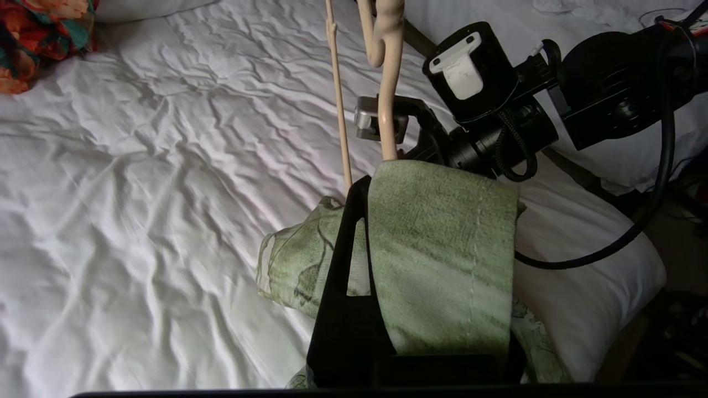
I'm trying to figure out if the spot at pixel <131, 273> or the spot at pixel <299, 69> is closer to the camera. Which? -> the spot at pixel <131, 273>
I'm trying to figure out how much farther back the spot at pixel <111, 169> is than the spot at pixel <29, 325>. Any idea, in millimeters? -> 125 mm
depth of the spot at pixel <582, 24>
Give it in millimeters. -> 1104 mm
